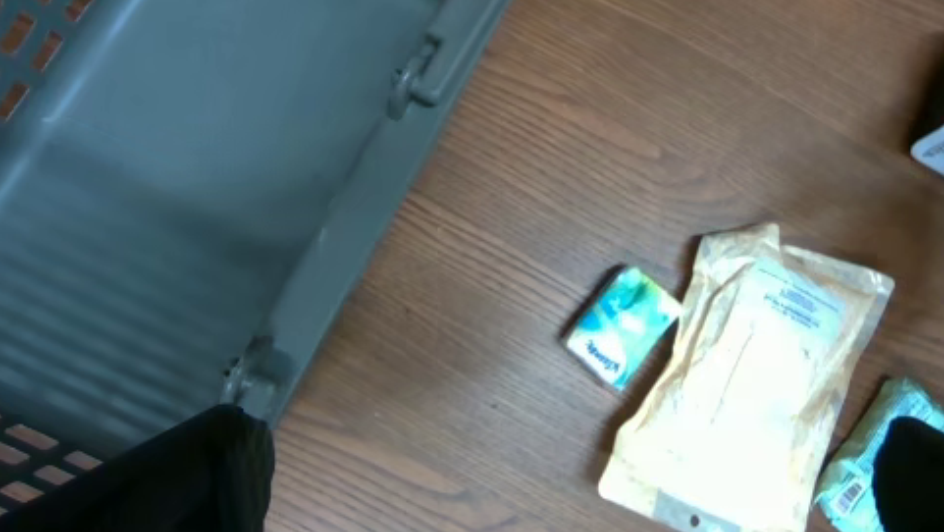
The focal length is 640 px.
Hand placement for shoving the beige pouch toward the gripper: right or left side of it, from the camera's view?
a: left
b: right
b: right
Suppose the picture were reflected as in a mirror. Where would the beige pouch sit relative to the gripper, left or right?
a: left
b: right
a: left
